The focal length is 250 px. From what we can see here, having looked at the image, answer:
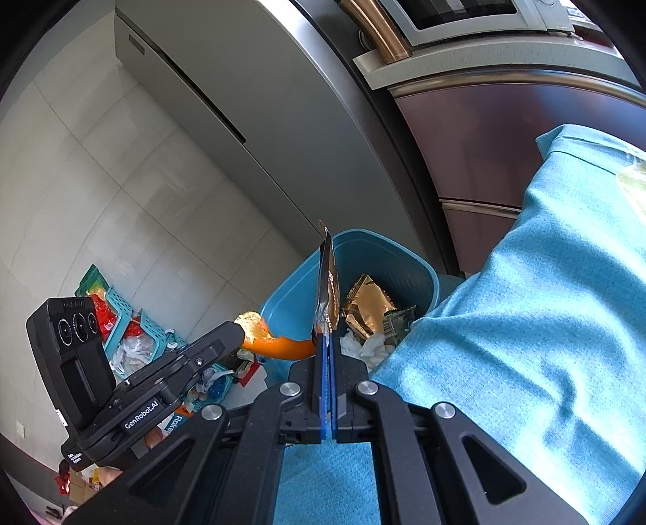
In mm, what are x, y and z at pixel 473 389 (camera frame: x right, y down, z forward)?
(69, 51, 92)

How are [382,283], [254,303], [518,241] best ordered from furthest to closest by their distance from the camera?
1. [254,303]
2. [382,283]
3. [518,241]

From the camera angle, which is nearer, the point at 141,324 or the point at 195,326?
the point at 141,324

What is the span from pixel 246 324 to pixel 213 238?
114.3 cm

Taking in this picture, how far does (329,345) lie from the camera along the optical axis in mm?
95

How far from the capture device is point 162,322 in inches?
41.69

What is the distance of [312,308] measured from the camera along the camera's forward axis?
0.326m

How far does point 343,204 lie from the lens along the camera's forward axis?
2.302 feet

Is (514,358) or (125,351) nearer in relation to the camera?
(514,358)

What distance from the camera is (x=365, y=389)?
0.066 meters

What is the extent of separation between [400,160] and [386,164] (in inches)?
2.04

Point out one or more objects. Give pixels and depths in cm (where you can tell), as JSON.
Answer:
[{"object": "blue bin", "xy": [408, 263]}, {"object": "gold wrapper", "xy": [326, 283], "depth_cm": 15.0}, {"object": "teal cloth", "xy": [525, 303], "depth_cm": 9.0}, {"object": "orange peel", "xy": [279, 345], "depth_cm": 16.2}]

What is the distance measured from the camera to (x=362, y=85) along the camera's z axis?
390 millimetres

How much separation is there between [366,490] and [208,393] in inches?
50.20

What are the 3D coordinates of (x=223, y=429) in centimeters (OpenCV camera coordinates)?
(-2.7, 3.9, 5.3)

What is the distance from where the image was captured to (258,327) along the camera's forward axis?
6.29 inches

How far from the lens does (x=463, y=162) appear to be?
1.398ft

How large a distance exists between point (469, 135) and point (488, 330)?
0.449 meters
